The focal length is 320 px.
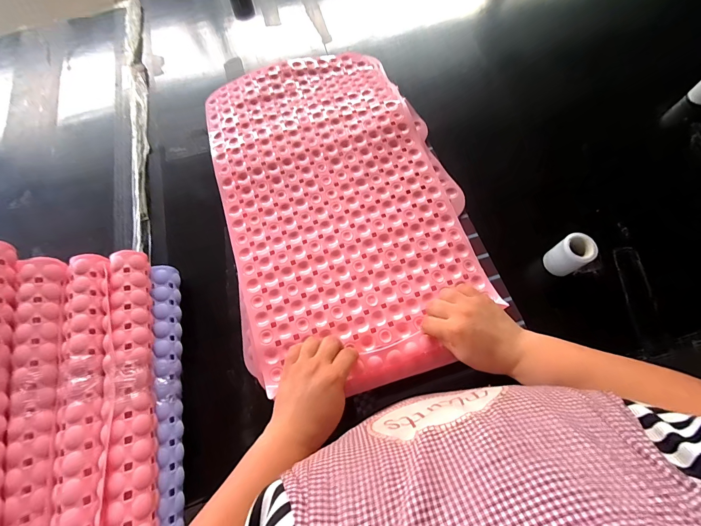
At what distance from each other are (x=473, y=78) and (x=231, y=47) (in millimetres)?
584

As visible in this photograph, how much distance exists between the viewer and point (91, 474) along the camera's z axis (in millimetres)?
368

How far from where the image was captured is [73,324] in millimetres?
426

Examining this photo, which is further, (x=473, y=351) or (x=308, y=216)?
(x=308, y=216)

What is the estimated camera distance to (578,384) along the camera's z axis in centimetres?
34.3

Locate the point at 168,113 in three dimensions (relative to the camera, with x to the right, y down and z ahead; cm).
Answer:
(-39.3, -32.3, 70.0)

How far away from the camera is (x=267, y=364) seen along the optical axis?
18.27 inches

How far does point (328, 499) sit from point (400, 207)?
0.426m

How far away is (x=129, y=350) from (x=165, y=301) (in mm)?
93

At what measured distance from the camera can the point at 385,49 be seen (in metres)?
0.778

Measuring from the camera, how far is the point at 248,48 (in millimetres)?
785

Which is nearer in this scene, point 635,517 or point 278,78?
point 635,517

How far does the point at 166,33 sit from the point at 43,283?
709 mm

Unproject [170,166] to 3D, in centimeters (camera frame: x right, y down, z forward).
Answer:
(-36.1, -19.3, 64.8)

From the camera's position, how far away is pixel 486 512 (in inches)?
7.30

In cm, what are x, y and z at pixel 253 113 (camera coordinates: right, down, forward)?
(-19.1, -29.4, 63.4)

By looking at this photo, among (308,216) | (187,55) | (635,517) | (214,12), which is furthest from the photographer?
(214,12)

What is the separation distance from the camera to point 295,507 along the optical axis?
0.212 meters

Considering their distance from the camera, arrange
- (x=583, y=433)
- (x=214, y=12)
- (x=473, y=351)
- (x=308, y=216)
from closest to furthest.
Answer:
(x=583, y=433) < (x=473, y=351) < (x=308, y=216) < (x=214, y=12)

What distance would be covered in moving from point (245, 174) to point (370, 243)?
10.22 inches

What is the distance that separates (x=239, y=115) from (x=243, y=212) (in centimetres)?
22.2

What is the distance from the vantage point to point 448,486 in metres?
0.206

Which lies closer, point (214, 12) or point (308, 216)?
point (308, 216)
